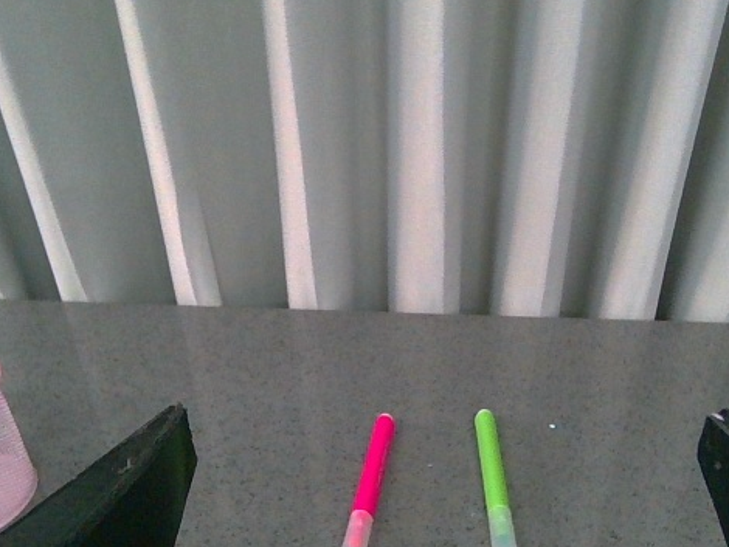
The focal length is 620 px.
Q: How far do you reckon the surface at (255, 197) is from the surface at (307, 78)?
A) 33cm
B) 69cm
C) 7cm
D) 15cm
A: D) 15cm
Q: the camera and the surface at (414, 512) less than 100cm apart?
A) Yes
B) No
A: A) Yes
Q: The surface at (692, 93) is how far from the camera?
A) 74cm
B) 51cm
A: B) 51cm
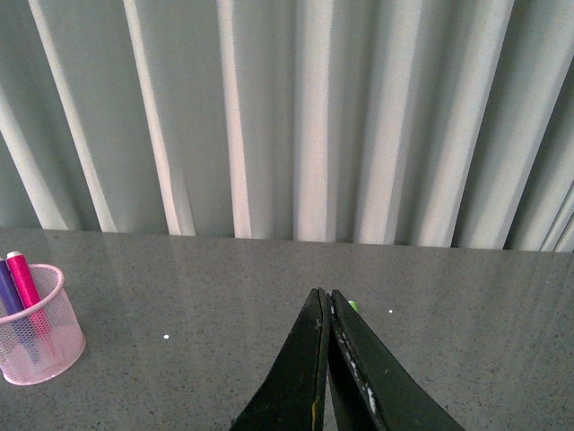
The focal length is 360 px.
Q: How far do you reckon the surface at (169, 149) is from the surface at (130, 357)?
A) 32cm
B) 44cm
A: A) 32cm
Q: the camera and the surface at (131, 33) less than 120cm apart?
A) Yes
B) No
A: A) Yes
Q: The surface at (130, 357) is how far from the camera?
A) 70cm
B) 119cm
C) 25cm
D) 42cm
A: D) 42cm
